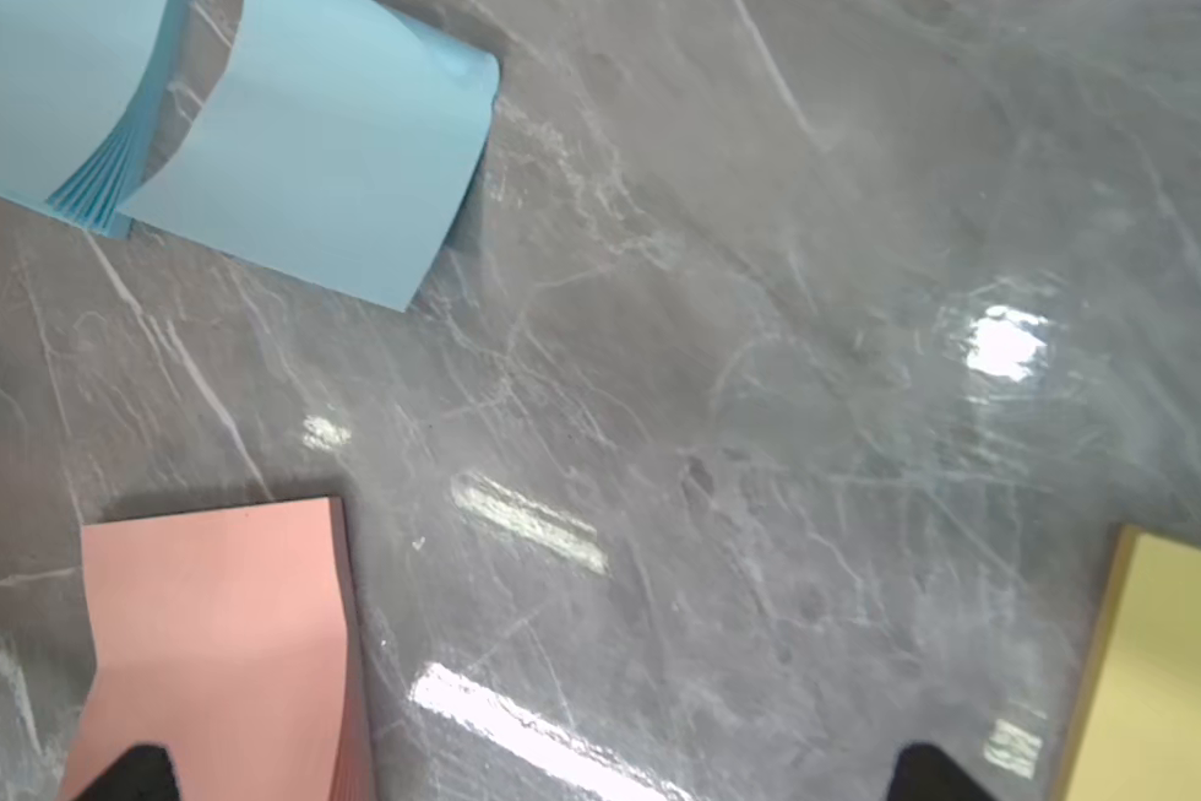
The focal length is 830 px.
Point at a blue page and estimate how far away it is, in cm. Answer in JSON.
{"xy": [316, 174], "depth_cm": 19.6}
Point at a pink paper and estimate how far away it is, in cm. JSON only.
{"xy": [218, 594], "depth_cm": 20.7}
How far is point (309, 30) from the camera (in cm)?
20.5
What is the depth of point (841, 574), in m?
0.161
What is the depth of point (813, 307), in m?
0.165
